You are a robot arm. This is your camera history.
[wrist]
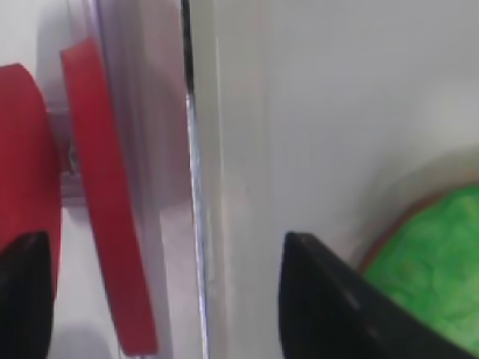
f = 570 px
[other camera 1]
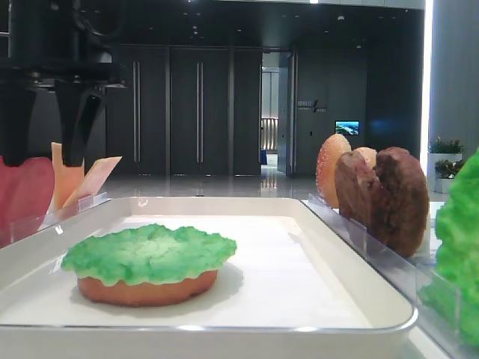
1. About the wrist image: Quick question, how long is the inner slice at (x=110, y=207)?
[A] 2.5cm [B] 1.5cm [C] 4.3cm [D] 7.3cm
D
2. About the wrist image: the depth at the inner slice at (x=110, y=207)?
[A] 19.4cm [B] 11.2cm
B
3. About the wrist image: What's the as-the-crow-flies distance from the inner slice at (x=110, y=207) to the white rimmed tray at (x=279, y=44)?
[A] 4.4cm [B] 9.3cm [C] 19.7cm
B
